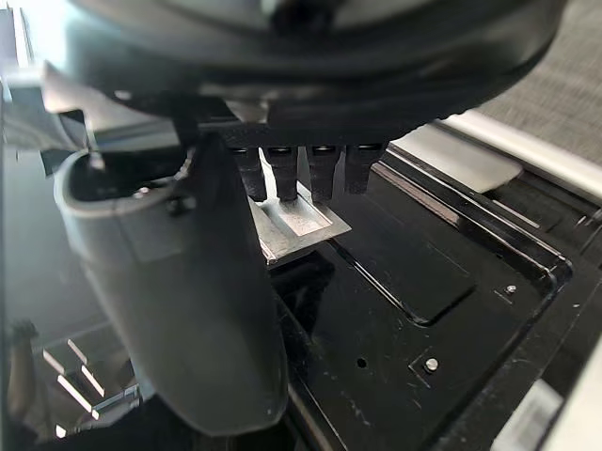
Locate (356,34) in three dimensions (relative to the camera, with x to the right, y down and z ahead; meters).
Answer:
(0.008, -0.030, 0.042)

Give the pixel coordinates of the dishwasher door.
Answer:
(404, 283)

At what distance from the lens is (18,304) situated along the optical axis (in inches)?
5.41

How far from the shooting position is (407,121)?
6.1 centimetres

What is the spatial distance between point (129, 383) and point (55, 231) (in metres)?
0.103

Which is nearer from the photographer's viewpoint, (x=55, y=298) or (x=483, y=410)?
(x=483, y=410)

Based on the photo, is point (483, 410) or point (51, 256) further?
point (51, 256)

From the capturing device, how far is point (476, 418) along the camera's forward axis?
4.35 inches

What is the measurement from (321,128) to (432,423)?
0.386 ft

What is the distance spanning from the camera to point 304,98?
52 millimetres

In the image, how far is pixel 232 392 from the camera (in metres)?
0.070

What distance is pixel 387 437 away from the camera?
0.349 feet

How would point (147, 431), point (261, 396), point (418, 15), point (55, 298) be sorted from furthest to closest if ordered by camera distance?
point (55, 298)
point (147, 431)
point (261, 396)
point (418, 15)

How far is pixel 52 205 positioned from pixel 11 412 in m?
0.122

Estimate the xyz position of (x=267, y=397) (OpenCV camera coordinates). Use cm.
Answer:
(-1.0, 4.3, 7.4)

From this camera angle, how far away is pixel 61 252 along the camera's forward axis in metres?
0.154

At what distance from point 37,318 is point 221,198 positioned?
145 millimetres

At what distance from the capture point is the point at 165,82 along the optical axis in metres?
0.044
